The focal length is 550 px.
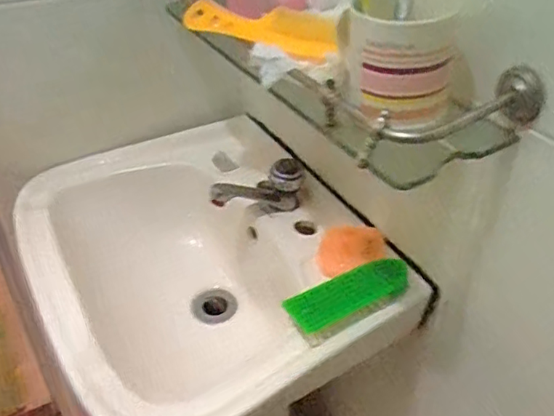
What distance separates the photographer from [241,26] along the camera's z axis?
0.561 meters

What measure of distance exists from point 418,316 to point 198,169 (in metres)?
0.403

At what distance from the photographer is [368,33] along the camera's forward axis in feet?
1.326

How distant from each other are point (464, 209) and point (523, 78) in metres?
0.150

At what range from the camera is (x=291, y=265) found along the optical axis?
74.7cm

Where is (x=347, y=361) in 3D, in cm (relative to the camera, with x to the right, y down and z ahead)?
(7.5, 16.3, 58.3)

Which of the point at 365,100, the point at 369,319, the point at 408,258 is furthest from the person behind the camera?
the point at 408,258

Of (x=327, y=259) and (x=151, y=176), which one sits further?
(x=151, y=176)

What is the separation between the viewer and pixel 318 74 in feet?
1.680

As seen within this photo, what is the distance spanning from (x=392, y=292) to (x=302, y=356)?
11.6 cm

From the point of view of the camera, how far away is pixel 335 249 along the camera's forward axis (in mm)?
631

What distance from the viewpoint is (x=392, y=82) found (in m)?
0.427

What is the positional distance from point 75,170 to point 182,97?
298mm

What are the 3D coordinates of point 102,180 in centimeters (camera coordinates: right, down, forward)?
(-26.6, -4.1, 83.8)

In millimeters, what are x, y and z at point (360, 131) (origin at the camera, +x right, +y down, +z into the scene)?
(71, -66, 472)

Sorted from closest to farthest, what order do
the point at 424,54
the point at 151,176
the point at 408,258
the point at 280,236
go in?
the point at 424,54 < the point at 408,258 < the point at 280,236 < the point at 151,176

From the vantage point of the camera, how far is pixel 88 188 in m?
0.835

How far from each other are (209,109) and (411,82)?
712mm

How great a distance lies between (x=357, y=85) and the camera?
0.447 metres

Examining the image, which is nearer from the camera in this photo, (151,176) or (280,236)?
(280,236)

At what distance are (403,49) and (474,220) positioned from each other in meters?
0.210

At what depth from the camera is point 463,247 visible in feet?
1.827

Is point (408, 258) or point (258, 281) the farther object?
point (258, 281)
